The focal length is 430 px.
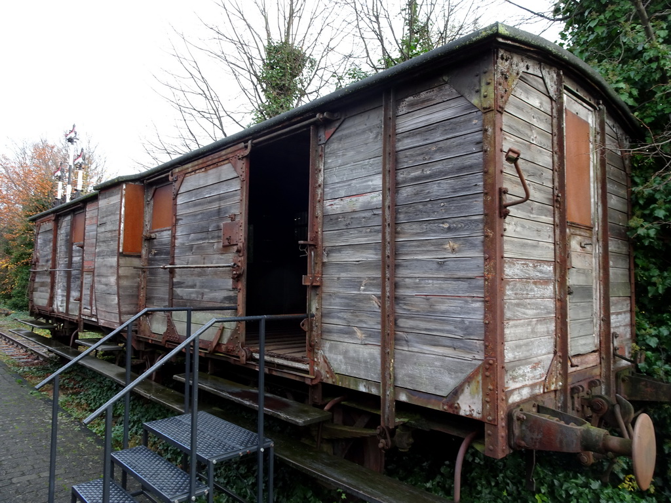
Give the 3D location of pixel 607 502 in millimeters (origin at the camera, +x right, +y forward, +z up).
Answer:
(2107, 3373, -1944)

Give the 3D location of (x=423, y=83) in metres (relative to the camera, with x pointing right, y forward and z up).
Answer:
(0.62, 3.08, 1.19)

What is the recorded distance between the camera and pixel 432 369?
9.29 feet

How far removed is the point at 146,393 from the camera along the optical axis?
5.17m

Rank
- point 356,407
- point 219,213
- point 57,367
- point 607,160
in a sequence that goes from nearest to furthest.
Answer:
point 356,407 → point 607,160 → point 219,213 → point 57,367

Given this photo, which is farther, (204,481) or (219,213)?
(219,213)

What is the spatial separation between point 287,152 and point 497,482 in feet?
14.2

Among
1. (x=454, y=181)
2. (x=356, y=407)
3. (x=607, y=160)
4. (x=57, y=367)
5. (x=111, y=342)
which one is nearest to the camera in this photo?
(x=454, y=181)

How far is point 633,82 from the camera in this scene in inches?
187

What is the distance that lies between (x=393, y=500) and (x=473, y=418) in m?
0.69

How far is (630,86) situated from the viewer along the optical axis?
187 inches

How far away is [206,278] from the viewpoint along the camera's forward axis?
5129 millimetres

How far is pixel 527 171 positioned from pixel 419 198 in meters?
0.73

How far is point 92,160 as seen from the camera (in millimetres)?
26578

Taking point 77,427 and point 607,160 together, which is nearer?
point 607,160

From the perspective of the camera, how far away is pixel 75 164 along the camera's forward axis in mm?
12445

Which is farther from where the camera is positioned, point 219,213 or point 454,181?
point 219,213

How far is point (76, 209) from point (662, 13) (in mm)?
9854

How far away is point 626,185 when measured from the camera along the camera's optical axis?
447cm

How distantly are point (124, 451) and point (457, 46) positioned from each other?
3694 millimetres

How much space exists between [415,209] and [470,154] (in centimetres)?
52

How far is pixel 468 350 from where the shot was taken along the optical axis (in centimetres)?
265

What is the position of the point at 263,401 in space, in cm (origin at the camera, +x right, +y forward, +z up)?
(-54, 325, -112)
